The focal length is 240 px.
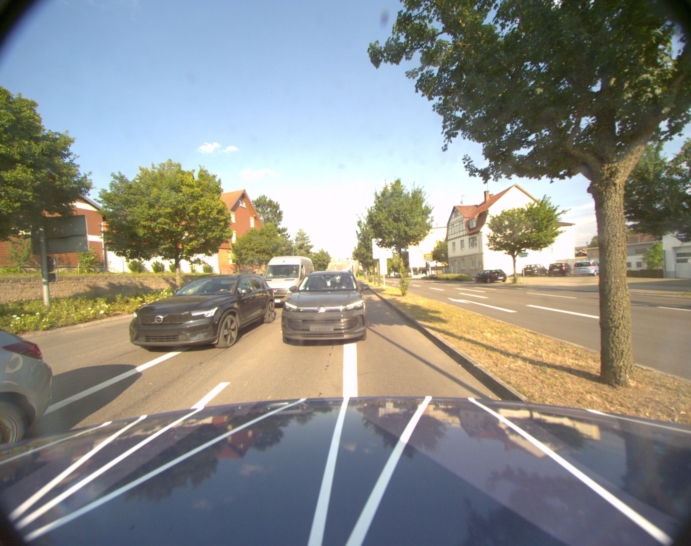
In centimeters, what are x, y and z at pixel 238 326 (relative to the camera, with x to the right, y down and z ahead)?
(-258, 120, 580)

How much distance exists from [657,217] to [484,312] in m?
10.8

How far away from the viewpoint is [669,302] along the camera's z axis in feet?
32.6

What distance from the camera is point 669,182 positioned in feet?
36.6

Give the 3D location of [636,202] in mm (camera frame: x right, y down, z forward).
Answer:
(14588, -3677, 12207)

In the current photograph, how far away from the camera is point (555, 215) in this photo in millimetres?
20852

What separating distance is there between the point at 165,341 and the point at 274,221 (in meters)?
42.5

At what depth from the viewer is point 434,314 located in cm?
836

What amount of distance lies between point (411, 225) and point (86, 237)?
43.8 feet

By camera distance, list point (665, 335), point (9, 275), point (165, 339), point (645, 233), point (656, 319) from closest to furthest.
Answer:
point (165, 339) → point (665, 335) → point (656, 319) → point (645, 233) → point (9, 275)

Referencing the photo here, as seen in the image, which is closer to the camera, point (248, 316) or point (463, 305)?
point (248, 316)

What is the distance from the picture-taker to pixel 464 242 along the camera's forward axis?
37655 mm

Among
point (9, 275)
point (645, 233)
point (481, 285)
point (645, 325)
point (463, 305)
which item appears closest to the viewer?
point (645, 325)

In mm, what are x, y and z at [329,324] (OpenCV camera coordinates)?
(-329, 936, 4658)

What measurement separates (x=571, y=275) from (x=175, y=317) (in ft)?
118

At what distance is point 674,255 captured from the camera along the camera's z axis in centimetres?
2167

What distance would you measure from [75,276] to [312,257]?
3512 centimetres

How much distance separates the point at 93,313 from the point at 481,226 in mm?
37449

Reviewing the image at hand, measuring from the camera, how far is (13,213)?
677 centimetres

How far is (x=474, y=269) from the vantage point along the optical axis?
3514cm

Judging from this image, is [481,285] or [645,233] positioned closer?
[645,233]

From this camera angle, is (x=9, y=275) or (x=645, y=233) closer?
(x=645, y=233)

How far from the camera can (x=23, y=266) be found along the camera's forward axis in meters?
15.9
